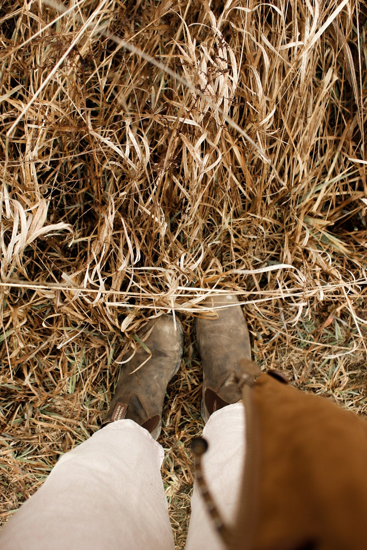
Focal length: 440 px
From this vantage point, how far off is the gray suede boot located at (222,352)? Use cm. The gray suede boot located at (222,352) sits about 77.9 centimeters away.
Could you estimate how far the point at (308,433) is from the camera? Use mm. 347 millimeters from the camera.
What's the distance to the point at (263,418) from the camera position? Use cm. 36.2 centimeters or so.
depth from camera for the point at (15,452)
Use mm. It's about 774 millimeters away.
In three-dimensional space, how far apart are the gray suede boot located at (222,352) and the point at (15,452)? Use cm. Looks like 40.5 centimeters.
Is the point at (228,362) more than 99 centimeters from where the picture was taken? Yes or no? no
